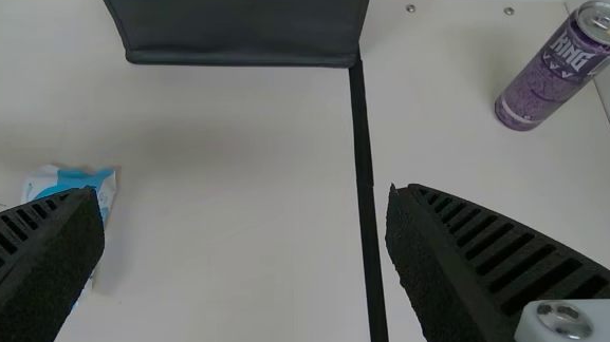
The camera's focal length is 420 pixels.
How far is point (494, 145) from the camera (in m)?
0.495
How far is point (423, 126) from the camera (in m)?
0.505
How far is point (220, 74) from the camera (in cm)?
53.2
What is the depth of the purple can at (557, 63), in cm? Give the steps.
True span ~ 5.6 cm
Edge pixels: (540, 49), (583, 86)
Span in the image = sqrt((583 - 540)**2 + (86 - 49)**2) = 57 px
Depth = focal length * true span / span in the image = 420 * 5.6 / 57 = 41.3 cm
